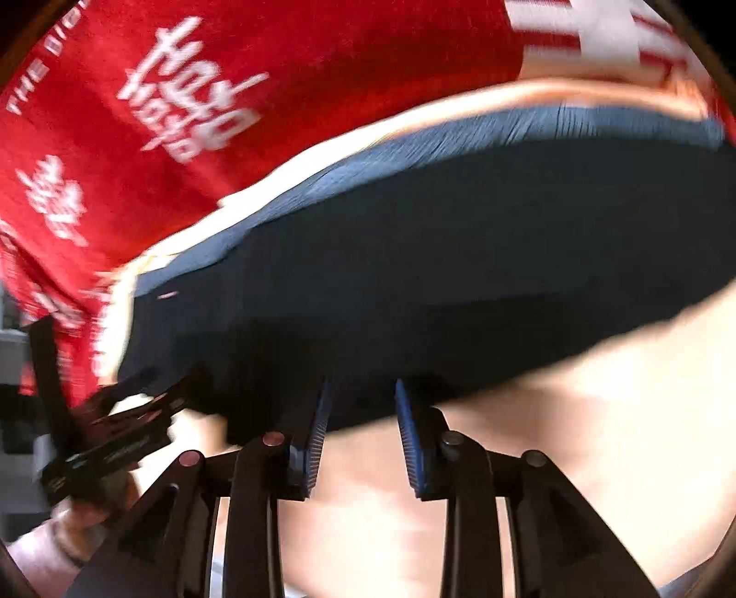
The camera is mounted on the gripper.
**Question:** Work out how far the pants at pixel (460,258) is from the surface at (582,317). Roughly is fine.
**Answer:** 8cm

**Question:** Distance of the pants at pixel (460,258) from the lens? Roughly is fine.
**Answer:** 16cm

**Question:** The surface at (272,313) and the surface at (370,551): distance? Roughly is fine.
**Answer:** 19cm

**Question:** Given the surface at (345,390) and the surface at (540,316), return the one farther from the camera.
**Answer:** The surface at (345,390)

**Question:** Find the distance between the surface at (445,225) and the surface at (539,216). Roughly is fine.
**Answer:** 6cm

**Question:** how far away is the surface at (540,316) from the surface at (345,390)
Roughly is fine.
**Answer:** 13cm

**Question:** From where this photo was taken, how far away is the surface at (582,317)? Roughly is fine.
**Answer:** 12cm

